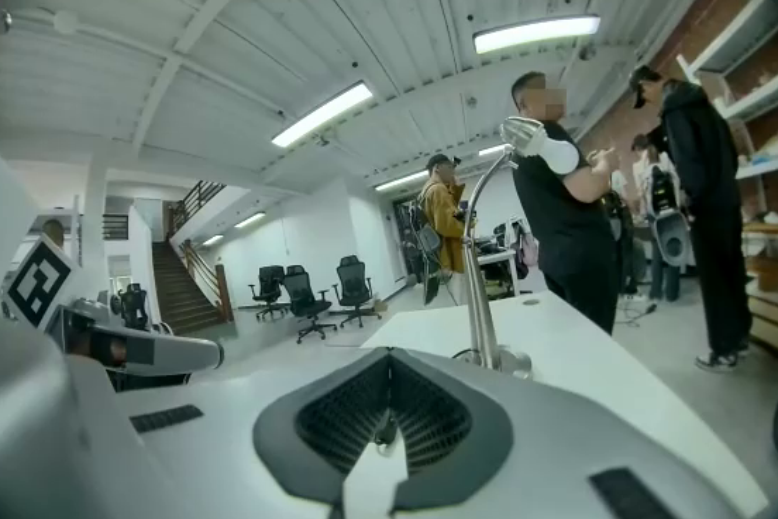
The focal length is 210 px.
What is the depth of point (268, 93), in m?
1.81
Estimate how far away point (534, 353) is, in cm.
35.7
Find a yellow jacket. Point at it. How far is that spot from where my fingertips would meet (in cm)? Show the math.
Where the fingertips would meet: at (376, 349), depth ≈ 10.7 cm
Yellow jacket: at (440, 199), depth ≈ 146.0 cm
Forward = object depth - fingertip depth = 146.0 - 10.7 = 135.3 cm
Right of the fingertips ≈ 36.9 cm
Down from the fingertips ≈ -41.1 cm
Straight-line distance = sqrt(forward^2 + right^2 + down^2) = sqrt(135.3^2 + 36.9^2 + (-41.1)^2) = 146.1 cm
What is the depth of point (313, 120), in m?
1.89
